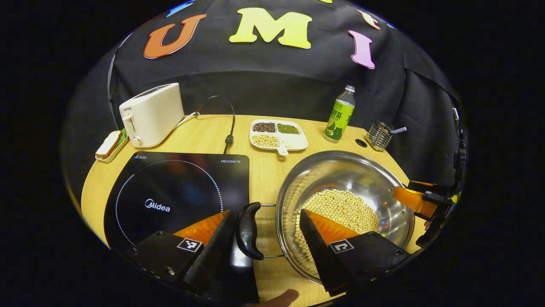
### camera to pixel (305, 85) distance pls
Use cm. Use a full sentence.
From the lens, pixel (305, 85) is about 52.0 centimeters away.

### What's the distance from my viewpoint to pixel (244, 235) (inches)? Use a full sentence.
The estimated depth of pixel (244, 235) from the camera is 4.0 inches.

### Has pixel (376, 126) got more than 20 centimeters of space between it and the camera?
Yes

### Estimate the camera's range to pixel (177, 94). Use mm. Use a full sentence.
Relative to the camera, pixel (177, 94) sits at a depth of 326 millimeters.

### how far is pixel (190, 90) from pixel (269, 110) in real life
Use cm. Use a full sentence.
The real-world distance between pixel (269, 110) and pixel (190, 90) is approximately 37.7 centimeters.

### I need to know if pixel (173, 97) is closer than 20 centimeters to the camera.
No

